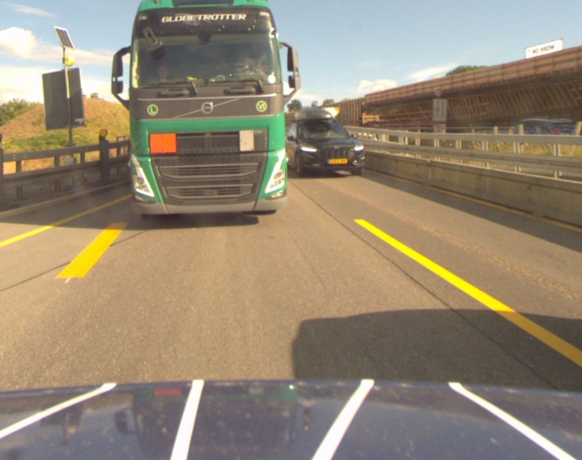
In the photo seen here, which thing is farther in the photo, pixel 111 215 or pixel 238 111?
pixel 111 215

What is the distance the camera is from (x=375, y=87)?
210ft

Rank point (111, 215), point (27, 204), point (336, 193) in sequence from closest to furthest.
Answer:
point (111, 215), point (27, 204), point (336, 193)

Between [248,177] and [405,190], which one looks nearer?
[248,177]

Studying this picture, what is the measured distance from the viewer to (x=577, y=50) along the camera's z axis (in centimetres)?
3272

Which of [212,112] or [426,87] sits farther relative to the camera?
[426,87]

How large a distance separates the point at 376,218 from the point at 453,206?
201cm

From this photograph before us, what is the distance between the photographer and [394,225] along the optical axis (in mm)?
8595

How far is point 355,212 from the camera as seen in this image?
974cm

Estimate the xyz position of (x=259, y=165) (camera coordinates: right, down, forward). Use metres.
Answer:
(-0.54, -1.00, 7.93)

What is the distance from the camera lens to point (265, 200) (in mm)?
8052

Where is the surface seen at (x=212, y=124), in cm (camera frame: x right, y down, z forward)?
(-116, -150, 704)

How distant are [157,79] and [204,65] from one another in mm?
979

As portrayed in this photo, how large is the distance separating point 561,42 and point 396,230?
106ft

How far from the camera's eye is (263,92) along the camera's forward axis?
7.72m

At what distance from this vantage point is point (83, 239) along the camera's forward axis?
24.5 ft

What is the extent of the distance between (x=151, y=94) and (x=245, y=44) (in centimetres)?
176

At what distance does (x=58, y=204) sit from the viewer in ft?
32.8

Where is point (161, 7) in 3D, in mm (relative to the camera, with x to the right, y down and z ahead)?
(-1976, -3355, 7011)

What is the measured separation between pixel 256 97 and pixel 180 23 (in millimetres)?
1653

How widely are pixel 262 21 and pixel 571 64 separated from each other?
3165cm

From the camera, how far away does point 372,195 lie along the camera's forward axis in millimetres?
11848

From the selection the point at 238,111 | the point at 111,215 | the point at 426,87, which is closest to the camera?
the point at 238,111
